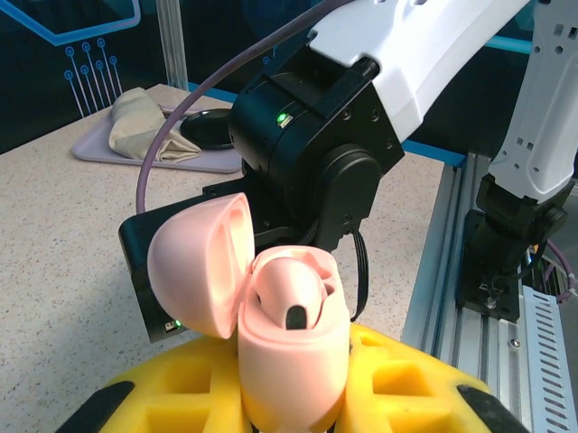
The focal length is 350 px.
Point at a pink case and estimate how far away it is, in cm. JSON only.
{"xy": [293, 335], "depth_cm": 5.9}
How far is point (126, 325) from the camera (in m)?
0.376
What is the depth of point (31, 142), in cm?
63.7
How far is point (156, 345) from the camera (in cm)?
36.2
